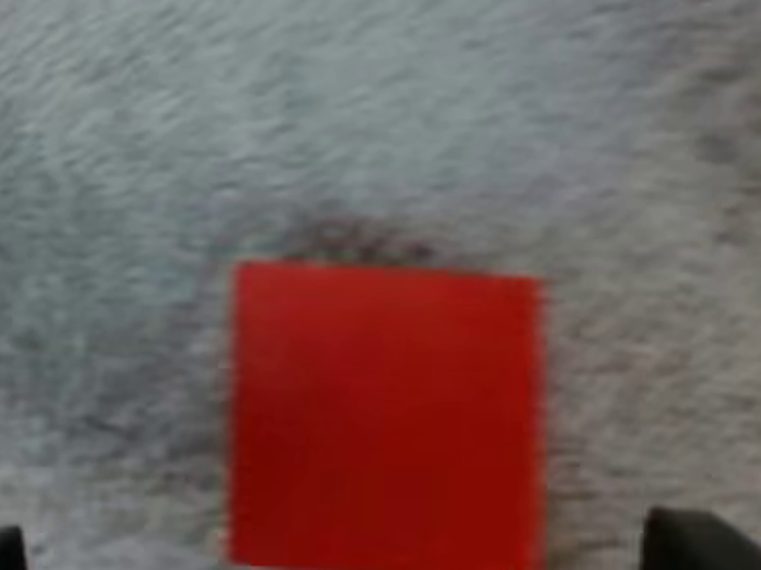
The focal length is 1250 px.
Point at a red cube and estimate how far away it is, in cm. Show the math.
Location: (385, 394)
Edge pixels: (235, 417), (539, 432)
Apparent size = sqrt((539 - 235)**2 + (432 - 417)**2) = 304 px
Physical size ~ 3.9 cm
Distance from the camera = focal length * physical size / apparent size = 1250 * 3.9 / 304 = 16.0 cm
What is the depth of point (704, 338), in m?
0.195
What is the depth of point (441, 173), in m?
0.198
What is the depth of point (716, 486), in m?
0.195
